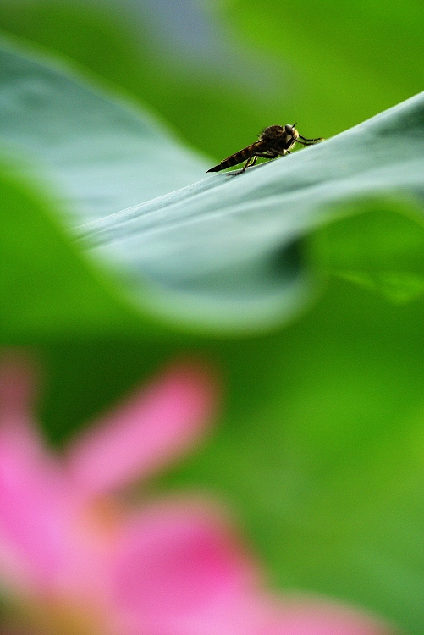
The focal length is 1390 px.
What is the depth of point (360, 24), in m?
0.322
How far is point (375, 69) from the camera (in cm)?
34.1
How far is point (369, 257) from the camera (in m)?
0.181
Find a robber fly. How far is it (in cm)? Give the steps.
Location: (267, 146)
Edge pixels: (207, 170), (321, 137)
Span in the image = √((321 − 207)² + (170 − 137)²) = 119 px
Physical span ≈ 2.2 cm
Distance = focal length × physical span ÷ span in the image = 1390 × 2.2 ÷ 119 = 25.7 cm
